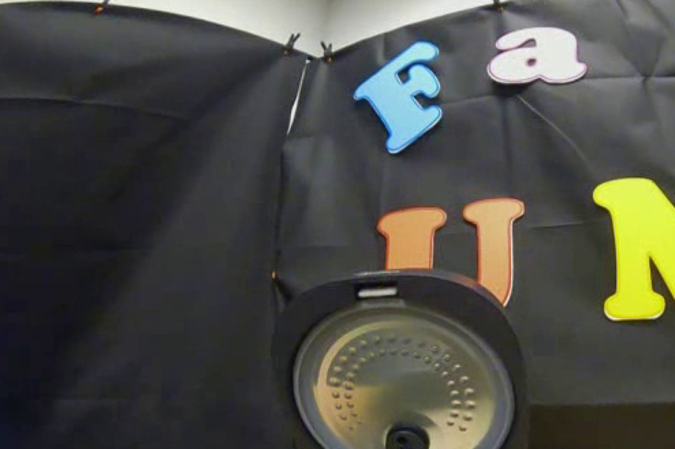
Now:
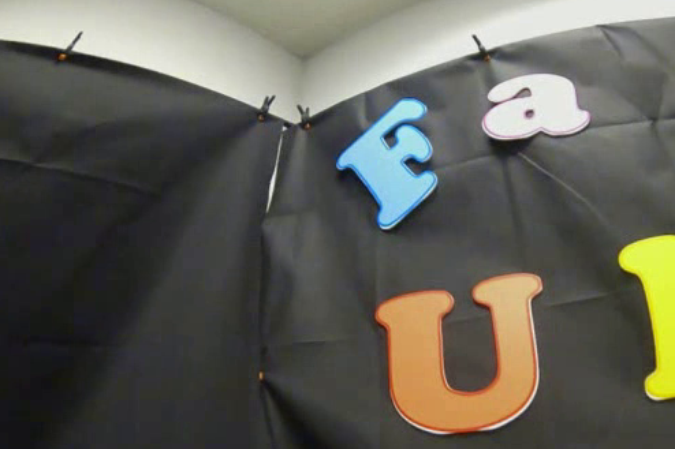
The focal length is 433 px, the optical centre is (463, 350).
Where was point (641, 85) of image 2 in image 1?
[640, 44]
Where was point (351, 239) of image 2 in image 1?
[362, 160]
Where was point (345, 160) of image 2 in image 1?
[361, 92]
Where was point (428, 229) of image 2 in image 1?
[430, 156]
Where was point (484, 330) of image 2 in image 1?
[469, 244]
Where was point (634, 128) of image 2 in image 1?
[627, 82]
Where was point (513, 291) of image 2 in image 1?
[498, 213]
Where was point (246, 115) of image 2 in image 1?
[273, 50]
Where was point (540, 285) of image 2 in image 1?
[522, 210]
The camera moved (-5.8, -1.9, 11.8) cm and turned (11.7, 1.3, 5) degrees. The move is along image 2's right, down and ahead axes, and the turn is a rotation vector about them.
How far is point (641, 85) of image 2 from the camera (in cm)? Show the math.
In image 1: (640, 44)
Lens distortion: too large to triangulate
Estimated depth ≈ 68.3 cm
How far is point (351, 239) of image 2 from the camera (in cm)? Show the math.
In image 1: (362, 160)
Lens distortion: too large to triangulate
Estimated depth ≈ 89.9 cm
